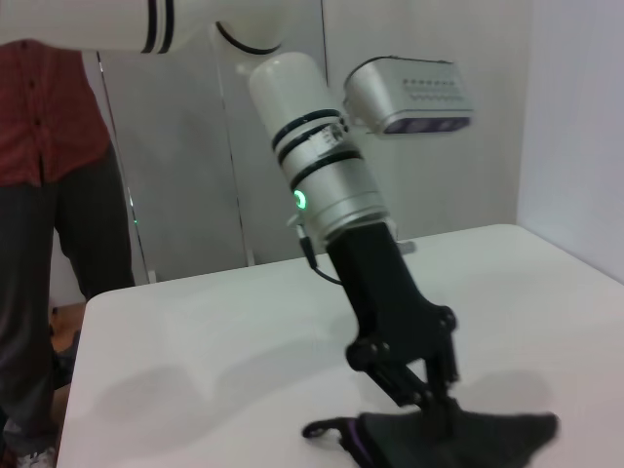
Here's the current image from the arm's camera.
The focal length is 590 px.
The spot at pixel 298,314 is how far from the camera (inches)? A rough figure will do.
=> The spot at pixel 298,314 sits about 25 in away.
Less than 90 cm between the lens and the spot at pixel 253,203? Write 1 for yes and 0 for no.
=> 0
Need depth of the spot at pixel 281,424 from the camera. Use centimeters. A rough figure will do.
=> Maybe 48 cm.
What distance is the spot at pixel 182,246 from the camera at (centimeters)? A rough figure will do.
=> It's 194 cm away.
